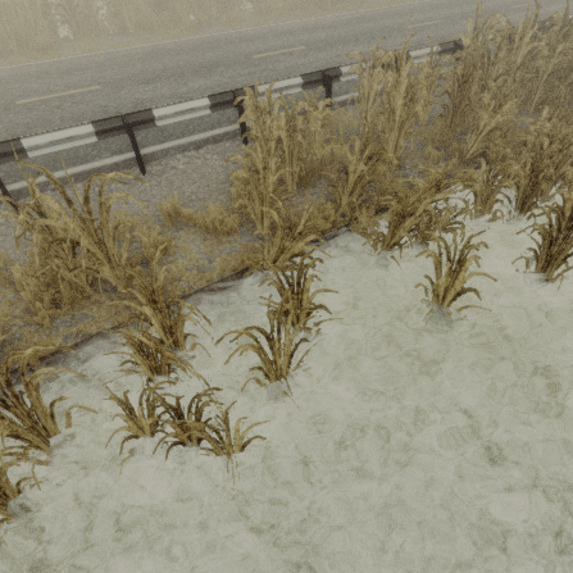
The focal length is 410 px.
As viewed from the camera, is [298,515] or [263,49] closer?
[298,515]

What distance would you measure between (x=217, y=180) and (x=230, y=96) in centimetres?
174

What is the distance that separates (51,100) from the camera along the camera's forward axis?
9516 millimetres

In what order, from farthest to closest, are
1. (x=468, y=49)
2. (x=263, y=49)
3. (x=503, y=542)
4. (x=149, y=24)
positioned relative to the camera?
(x=149, y=24)
(x=263, y=49)
(x=468, y=49)
(x=503, y=542)

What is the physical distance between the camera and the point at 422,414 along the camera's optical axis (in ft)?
15.0

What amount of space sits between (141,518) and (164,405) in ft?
4.68

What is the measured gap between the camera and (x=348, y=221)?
21.1ft

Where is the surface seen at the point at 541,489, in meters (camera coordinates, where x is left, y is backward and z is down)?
(-2.58, -3.88, 2.05)

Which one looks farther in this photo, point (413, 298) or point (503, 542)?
point (413, 298)

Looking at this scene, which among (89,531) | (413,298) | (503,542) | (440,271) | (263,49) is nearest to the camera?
(503,542)

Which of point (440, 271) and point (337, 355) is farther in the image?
point (337, 355)

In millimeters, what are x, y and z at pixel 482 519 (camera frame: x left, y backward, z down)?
(-1893, -3730, 2244)

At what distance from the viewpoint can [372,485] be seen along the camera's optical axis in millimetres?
4052

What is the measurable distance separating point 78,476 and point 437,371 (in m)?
4.19

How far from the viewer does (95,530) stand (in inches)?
156

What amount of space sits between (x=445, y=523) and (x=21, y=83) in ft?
41.0

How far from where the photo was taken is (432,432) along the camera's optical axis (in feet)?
14.5

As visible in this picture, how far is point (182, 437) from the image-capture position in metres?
3.63

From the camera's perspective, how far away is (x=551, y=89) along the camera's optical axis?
8.99 metres

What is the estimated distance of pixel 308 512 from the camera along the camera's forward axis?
392cm

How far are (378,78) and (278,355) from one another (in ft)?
18.9

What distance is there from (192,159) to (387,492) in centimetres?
640

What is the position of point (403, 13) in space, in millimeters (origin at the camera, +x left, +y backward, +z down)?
(-4505, -15603, -10349)
